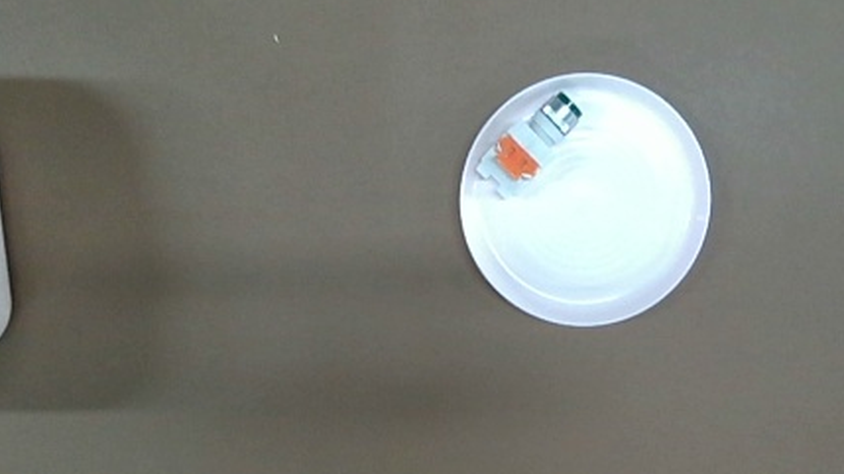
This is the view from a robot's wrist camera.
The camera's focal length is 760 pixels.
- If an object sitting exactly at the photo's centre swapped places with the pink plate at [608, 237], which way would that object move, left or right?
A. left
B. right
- B. right
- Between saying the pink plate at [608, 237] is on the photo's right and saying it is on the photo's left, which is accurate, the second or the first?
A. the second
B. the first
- B. the first
